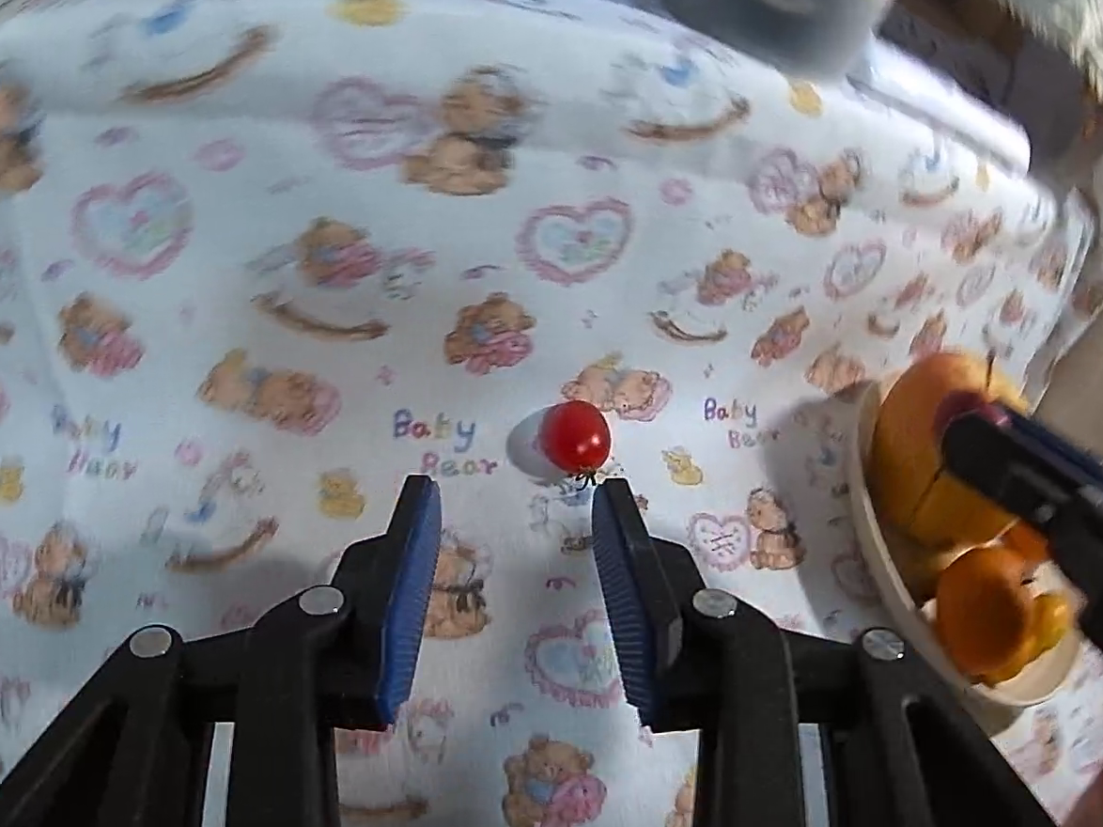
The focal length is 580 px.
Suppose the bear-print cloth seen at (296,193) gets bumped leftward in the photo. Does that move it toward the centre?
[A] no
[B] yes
[A] no
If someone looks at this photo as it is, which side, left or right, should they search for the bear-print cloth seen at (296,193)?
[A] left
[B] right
[A] left
